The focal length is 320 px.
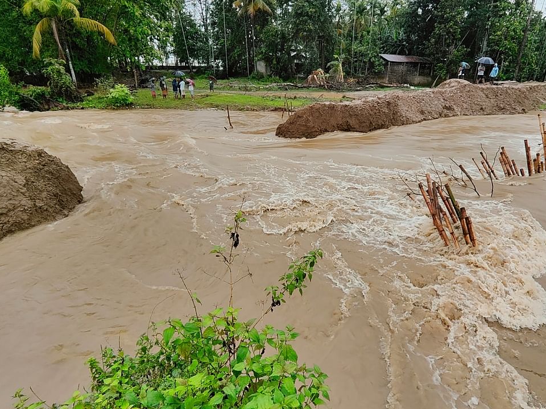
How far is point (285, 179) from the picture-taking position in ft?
22.3

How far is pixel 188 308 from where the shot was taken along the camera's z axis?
3264 mm

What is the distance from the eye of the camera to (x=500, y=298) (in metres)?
2.91

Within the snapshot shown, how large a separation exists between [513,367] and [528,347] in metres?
0.29

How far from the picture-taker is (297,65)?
3202cm

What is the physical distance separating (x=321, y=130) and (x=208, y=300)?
8.34m

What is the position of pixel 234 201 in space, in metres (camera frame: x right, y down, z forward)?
(-0.67, -0.06, 5.82)

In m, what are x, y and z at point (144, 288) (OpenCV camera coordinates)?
(-1.37, 0.92, 3.60)

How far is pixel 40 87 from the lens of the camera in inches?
767

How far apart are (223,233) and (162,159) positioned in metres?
4.75

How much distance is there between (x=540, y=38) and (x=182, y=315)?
3523cm

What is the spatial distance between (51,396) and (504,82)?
2330cm

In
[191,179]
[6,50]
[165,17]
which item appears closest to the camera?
[191,179]

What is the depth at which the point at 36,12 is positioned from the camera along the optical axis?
1951cm

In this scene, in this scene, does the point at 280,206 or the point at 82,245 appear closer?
the point at 82,245

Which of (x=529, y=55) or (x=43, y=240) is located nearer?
(x=43, y=240)

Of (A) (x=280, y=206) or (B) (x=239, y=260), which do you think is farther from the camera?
(A) (x=280, y=206)

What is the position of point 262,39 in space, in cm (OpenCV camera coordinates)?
(-92, -1664, 3218)

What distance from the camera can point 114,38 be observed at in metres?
20.0

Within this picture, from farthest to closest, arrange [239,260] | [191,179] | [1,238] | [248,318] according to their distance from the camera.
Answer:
[191,179] > [1,238] > [239,260] > [248,318]

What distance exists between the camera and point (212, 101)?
1970cm

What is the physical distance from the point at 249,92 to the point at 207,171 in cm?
1836

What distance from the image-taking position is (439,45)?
26.1 m
